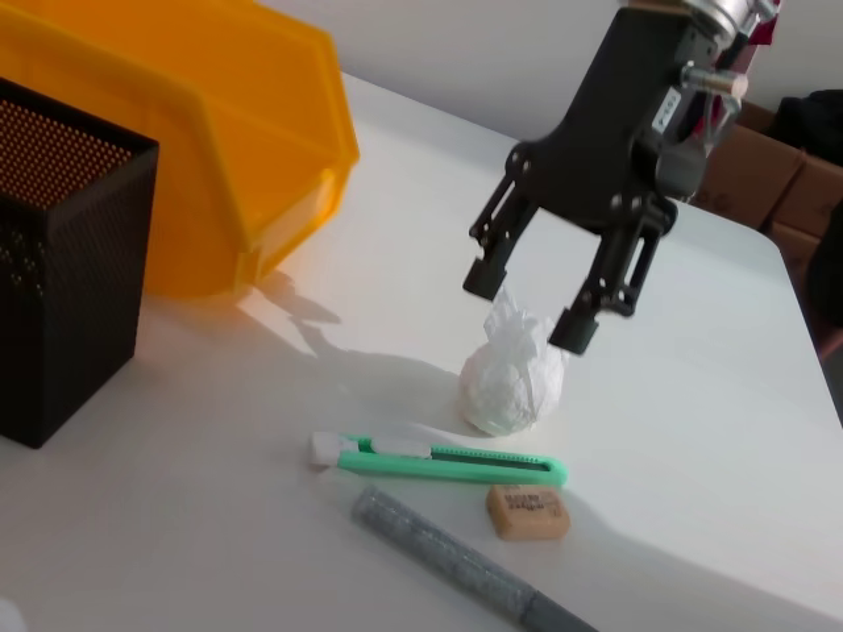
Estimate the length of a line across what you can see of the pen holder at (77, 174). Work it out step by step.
True span ≈ 12.1 cm
Opposite edges: (79, 111), (79, 408)
Span in pixels = 408 - 111 = 297 px
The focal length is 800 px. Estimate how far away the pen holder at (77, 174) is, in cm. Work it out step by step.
Distance = focal length · true span / span in pixels = 800 · 12.1 / 297 = 32.6 cm
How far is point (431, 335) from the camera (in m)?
0.465
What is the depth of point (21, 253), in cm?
26.8
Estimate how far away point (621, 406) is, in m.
0.463
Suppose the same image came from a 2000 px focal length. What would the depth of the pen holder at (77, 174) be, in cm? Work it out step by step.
Distance = focal length · true span / span in pixels = 2000 · 12.1 / 297 = 81.5 cm
